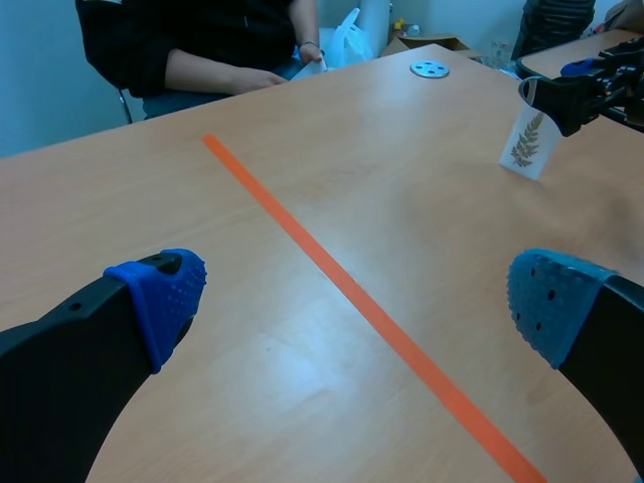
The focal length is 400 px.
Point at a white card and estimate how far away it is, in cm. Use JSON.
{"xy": [527, 140], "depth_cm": 51.8}
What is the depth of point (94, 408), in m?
0.078
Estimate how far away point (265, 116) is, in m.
0.626
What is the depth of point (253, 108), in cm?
64.2
